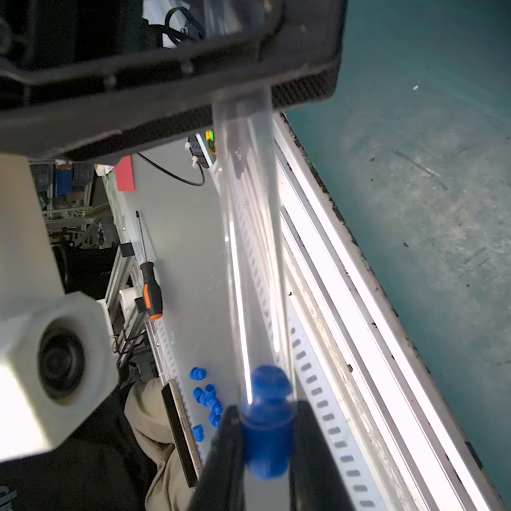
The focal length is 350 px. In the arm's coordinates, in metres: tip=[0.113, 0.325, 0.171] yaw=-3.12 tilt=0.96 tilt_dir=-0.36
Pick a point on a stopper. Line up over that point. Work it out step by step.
Stopper: pixel (268, 438)
Where the gripper would land: (494, 301)
Offset right in the picture ≈ 0.013 m, ignoring height (the point only appears left of the landing spot because of the viewpoint)
Offset up in the picture ≈ 0.009 m, ignoring height (the point only appears below the landing spot because of the viewpoint)
Picture right, in the arm's axes = (cos(yaw), sin(yaw)) = (cos(-3.12), sin(-3.12)) = (-1.000, -0.022)
Picture up, in the arm's axes = (-sin(yaw), cos(yaw)) = (0.022, -1.000)
Move = offset right × picture right + offset up × picture up = 0.013 × (-1.000, -0.022) + 0.009 × (0.022, -1.000) = (-0.013, -0.009) m
Goal = tip + move = (0.113, 0.325) + (-0.013, -0.009) = (0.100, 0.316) m
Distance to move = √((-0.013)² + (-0.009)²) = 0.016 m
Lined up to begin with (within 0.02 m)? 0.016 < 0.02, so yes
